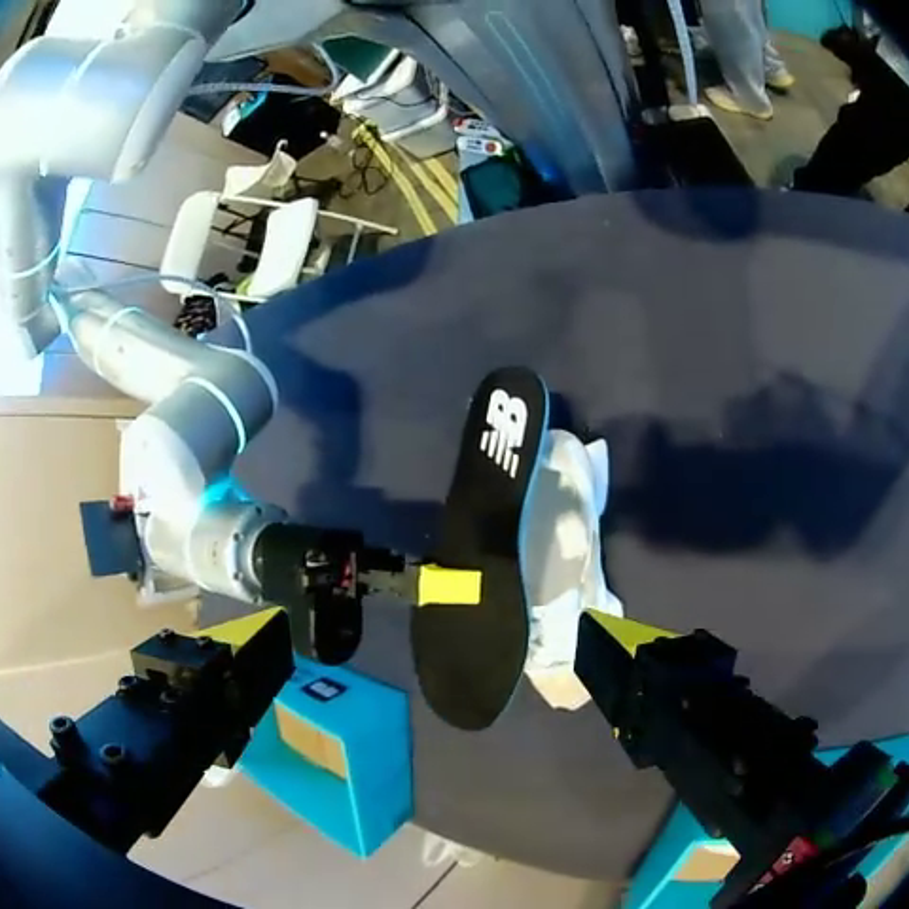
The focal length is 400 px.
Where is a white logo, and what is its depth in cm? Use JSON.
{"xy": [508, 411], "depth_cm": 27.2}
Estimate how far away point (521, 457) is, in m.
0.26
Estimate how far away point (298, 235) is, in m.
1.17
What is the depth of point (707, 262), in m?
0.30
